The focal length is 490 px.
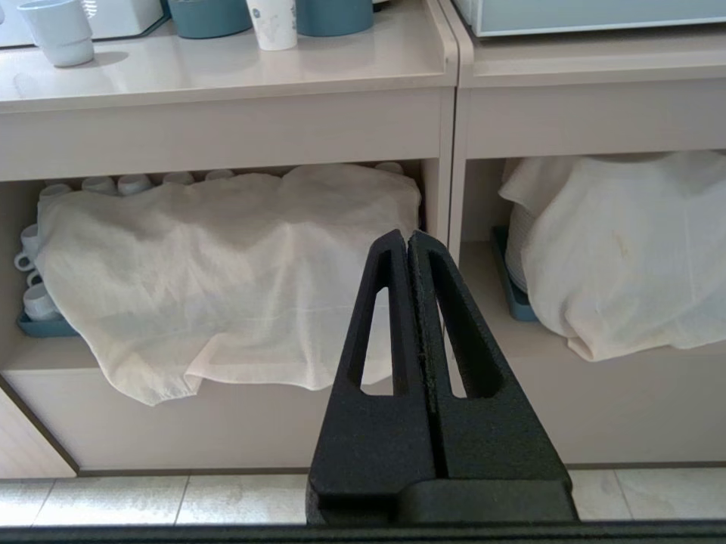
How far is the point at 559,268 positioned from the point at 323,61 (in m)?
0.50

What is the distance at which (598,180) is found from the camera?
2.422 ft

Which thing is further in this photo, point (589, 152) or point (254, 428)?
point (254, 428)

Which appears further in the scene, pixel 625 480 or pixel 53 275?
pixel 625 480

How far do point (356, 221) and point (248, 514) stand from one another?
27.30 inches

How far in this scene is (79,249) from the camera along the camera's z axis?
0.89 m

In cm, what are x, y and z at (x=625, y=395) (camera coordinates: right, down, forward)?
(49.3, 23.3, 91.3)

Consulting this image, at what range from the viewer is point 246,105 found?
570 mm

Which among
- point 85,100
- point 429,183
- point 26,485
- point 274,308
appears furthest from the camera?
point 26,485

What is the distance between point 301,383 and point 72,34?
622 mm

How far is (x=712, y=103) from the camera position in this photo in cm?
55.3

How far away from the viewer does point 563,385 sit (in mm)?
896

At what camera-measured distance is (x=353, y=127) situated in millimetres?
585

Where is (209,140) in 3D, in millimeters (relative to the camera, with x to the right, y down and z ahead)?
(-188, -161, 602)

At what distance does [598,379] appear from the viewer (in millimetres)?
884

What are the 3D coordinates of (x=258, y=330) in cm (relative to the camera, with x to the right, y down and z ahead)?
(-18.8, 10.5, 88.0)

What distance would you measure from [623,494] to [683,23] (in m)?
0.93

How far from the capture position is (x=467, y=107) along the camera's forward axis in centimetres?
56.9

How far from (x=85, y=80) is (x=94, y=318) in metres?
0.46

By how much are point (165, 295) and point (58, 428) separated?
16.69 inches

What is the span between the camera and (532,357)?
0.86 meters

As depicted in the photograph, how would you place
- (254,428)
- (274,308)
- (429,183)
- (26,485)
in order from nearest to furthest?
(429,183)
(274,308)
(254,428)
(26,485)
